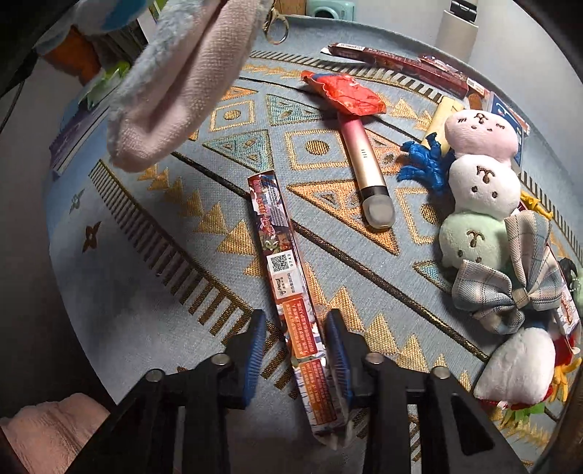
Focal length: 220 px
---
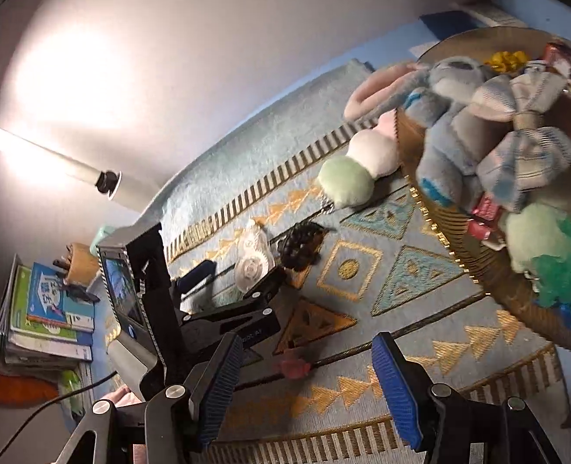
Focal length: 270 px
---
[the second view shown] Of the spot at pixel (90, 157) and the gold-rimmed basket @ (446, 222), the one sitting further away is the spot at pixel (90, 157).
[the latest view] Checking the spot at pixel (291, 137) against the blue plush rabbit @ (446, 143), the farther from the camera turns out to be the spot at pixel (291, 137).
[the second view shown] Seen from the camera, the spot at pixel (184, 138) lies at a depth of 401 mm.
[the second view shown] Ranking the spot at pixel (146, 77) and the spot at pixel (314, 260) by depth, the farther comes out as the spot at pixel (146, 77).
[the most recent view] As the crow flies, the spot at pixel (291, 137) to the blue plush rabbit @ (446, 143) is 219 mm.
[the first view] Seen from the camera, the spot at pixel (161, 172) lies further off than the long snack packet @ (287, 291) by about 55 mm.
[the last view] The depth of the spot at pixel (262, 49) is 317 mm.
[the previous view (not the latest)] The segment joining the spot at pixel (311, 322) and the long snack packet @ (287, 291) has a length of 21 mm.
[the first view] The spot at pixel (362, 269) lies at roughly 131 mm from the camera.
